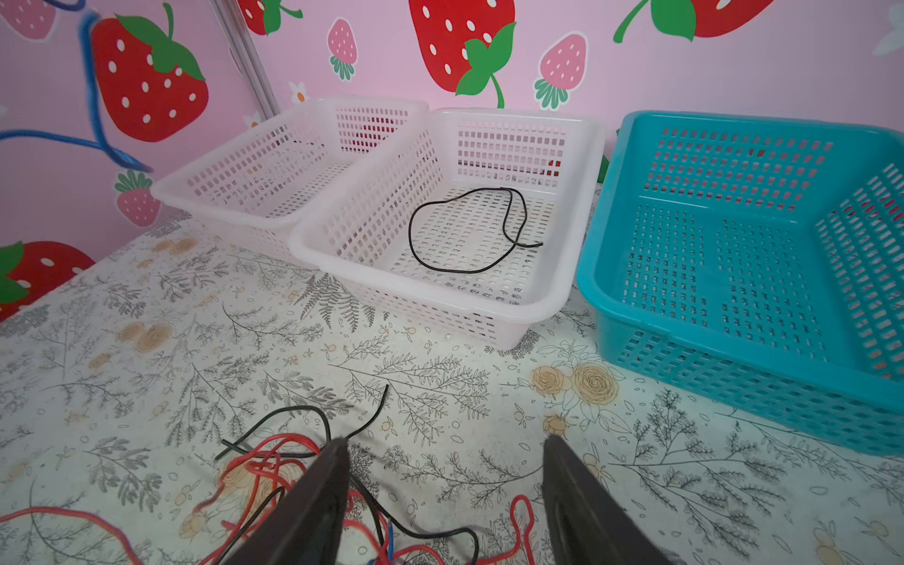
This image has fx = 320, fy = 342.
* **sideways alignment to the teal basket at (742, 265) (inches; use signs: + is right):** 13.2
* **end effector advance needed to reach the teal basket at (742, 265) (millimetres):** 269
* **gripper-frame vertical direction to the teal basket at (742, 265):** down
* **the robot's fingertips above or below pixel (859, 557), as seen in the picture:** above
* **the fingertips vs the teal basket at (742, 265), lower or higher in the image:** lower
